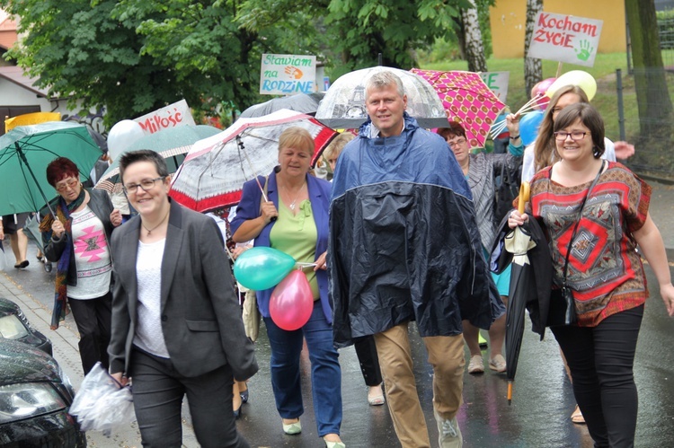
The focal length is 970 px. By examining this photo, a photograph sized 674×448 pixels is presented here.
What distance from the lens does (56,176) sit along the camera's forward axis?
6.70 meters

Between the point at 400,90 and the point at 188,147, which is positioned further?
the point at 188,147

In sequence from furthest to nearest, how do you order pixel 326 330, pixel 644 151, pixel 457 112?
1. pixel 644 151
2. pixel 457 112
3. pixel 326 330

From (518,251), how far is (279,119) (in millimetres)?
2119

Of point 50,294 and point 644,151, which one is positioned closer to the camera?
point 50,294

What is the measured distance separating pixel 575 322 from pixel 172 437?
2.00 meters

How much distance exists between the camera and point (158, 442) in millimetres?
4445

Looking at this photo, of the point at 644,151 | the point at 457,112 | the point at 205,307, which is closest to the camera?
the point at 205,307

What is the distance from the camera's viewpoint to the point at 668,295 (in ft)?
15.5

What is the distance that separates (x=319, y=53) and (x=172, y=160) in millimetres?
11923

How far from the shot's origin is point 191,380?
4508mm

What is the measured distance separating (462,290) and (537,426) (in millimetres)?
1534

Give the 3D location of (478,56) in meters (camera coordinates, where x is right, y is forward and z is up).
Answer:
(3.26, 22.45, 3.87)

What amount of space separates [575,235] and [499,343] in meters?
2.75

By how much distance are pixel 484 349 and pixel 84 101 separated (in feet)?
53.5

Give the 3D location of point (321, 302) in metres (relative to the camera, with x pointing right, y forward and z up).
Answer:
(-0.10, 5.90, -0.47)

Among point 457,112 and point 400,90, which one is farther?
point 457,112

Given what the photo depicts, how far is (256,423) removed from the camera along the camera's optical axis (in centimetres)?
658

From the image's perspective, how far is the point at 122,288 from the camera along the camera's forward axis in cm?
454

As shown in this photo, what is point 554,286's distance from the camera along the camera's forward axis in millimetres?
4809

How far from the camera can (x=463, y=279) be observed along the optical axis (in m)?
4.88

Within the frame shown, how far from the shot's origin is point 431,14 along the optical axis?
13.0 m

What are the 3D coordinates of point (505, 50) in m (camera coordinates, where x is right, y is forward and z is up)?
(5.82, 33.66, 5.99)
